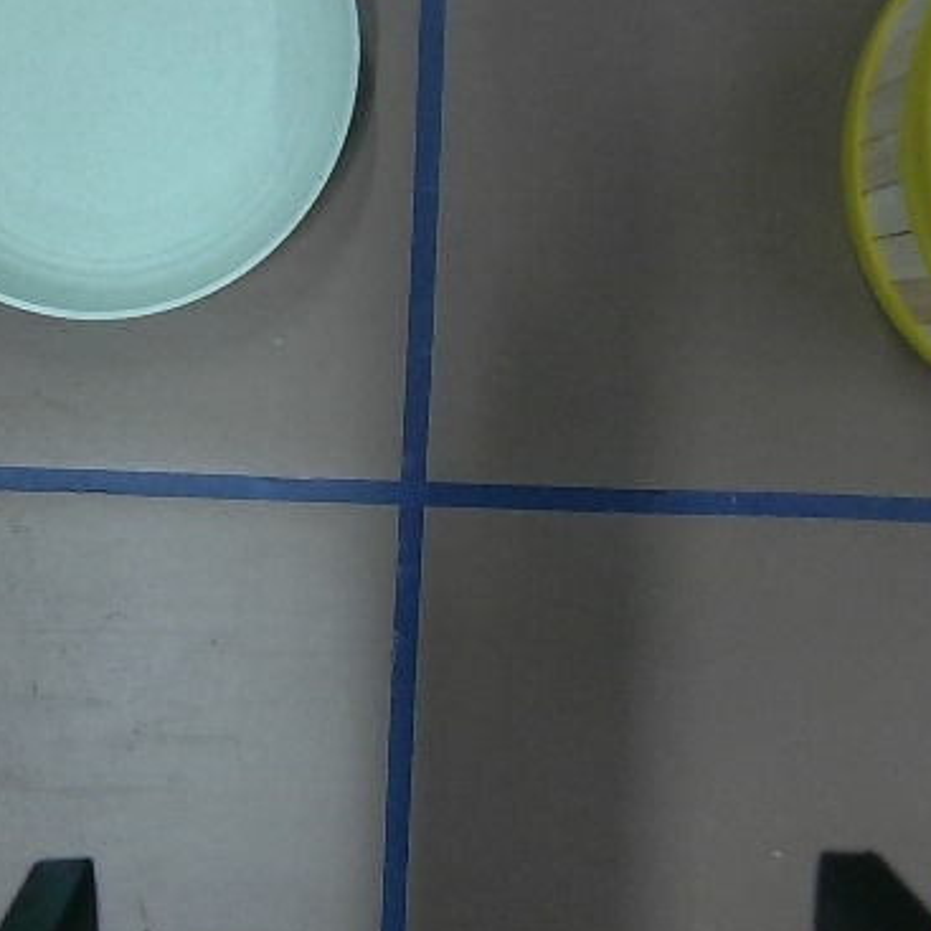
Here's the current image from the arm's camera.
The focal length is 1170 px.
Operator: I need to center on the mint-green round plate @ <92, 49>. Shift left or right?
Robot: Pretty sure it's left.
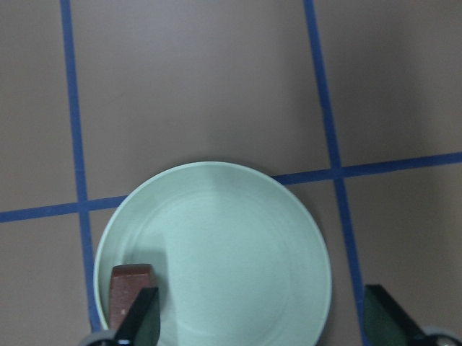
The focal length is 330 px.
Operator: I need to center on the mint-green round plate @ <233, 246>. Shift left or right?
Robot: Pretty sure it's left.
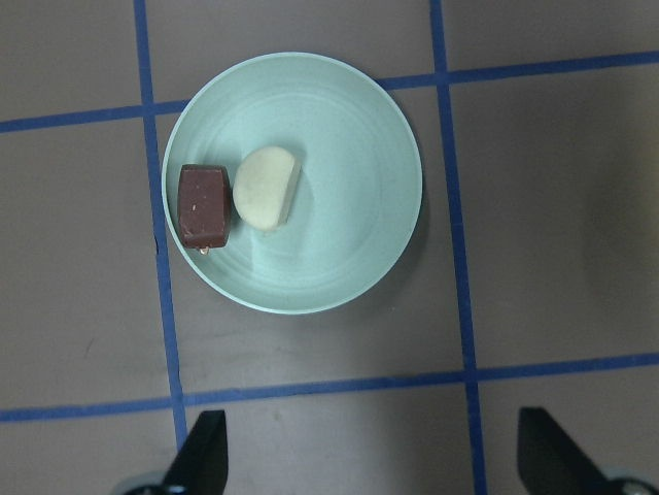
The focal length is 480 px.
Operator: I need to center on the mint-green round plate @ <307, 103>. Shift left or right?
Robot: Pretty sure it's left.
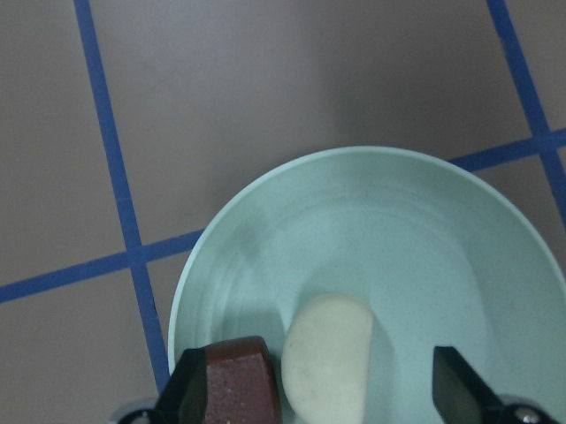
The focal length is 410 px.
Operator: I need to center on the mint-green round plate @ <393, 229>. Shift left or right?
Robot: Pretty sure it's right.
